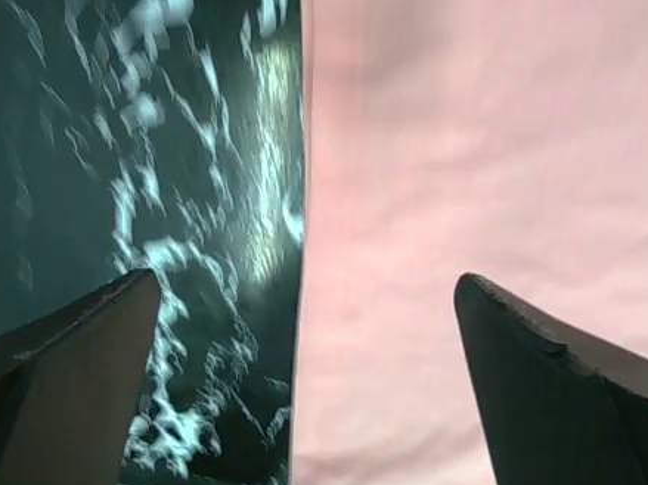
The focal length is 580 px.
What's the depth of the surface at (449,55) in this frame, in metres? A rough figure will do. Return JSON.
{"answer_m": 0.25}

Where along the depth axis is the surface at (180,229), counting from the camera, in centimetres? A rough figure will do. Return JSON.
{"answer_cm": 30}

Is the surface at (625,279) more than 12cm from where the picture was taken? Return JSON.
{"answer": true}

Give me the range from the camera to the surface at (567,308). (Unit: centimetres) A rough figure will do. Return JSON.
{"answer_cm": 29}

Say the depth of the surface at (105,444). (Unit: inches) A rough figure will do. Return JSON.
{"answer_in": 4}

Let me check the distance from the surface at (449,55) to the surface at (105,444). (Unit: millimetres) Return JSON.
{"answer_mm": 211}

